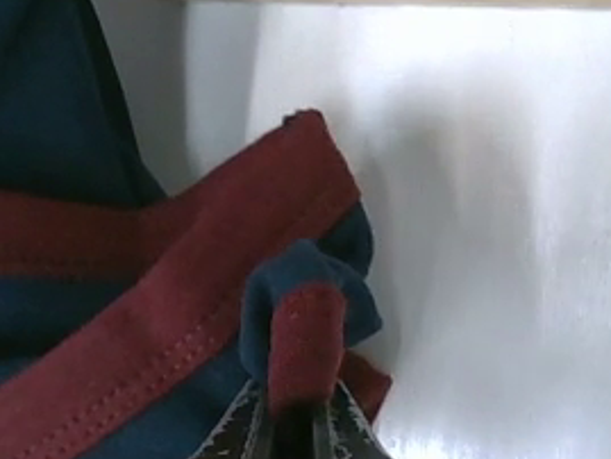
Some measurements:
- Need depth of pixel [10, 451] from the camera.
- 16.1cm.
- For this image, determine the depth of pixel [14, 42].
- 17.1cm.
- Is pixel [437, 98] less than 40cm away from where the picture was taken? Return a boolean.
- True
